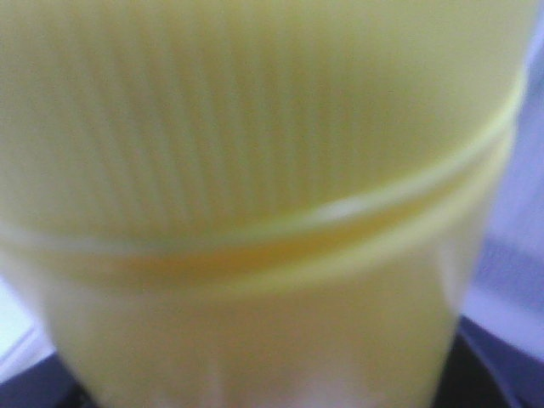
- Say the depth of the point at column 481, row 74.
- 24 centimetres.
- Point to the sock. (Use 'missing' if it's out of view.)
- missing
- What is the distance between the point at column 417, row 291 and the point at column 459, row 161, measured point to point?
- 12 centimetres.
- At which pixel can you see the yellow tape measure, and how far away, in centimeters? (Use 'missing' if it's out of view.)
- missing
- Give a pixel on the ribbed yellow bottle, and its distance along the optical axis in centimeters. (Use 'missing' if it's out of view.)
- column 256, row 170, 10 centimetres
